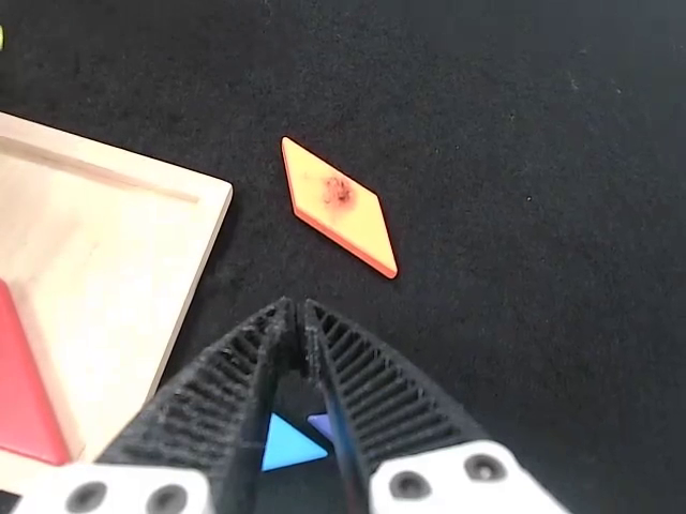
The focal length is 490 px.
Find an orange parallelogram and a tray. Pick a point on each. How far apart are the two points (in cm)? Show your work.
Orange parallelogram: at (341, 203), depth ~ 19.9 cm
Tray: at (107, 267), depth ~ 18.0 cm
Offset across the image ~ 9.0 cm
Depth offset = 19.9 - 18.0 = 1.9 cm
Straight-line distance = sqrt(offset across the image**2 + depth offset**2) = sqrt(9.0**2 + 1.9**2) = 9.2 cm
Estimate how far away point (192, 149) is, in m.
0.21
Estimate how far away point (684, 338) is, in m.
0.21
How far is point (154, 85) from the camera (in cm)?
21.8
